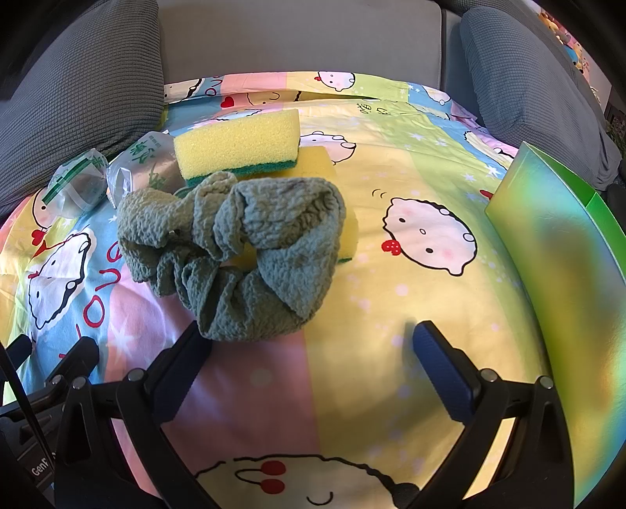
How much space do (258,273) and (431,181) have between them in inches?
6.87

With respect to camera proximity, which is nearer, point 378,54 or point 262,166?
point 262,166

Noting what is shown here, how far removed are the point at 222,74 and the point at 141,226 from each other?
0.438 m

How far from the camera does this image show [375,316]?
0.111m

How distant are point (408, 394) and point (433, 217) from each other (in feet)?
0.397

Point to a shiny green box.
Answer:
(567, 274)

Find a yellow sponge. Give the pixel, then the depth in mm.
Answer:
[317, 165], 138 mm

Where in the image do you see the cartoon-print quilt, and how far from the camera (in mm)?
(411, 313), 112 mm

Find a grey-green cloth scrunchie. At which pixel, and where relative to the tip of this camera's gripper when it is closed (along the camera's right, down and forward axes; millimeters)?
[234, 250], offset (-28, -38, -51)

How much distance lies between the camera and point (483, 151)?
26.6 cm

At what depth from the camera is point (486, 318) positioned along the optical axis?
0.108m

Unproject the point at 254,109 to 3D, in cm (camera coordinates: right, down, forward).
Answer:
(-10.1, -24.3, 33.6)

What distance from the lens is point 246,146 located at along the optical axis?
101 mm

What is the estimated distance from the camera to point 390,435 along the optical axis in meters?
0.076

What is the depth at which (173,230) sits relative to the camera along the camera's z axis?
0.076 meters

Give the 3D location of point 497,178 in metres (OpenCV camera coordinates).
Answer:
(0.217, -0.092, 0.213)

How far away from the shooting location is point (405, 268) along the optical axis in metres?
0.129

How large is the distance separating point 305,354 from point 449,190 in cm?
17.9

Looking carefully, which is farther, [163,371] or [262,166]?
[262,166]

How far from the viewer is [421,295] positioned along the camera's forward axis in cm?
11.8

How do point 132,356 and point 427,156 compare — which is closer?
point 132,356
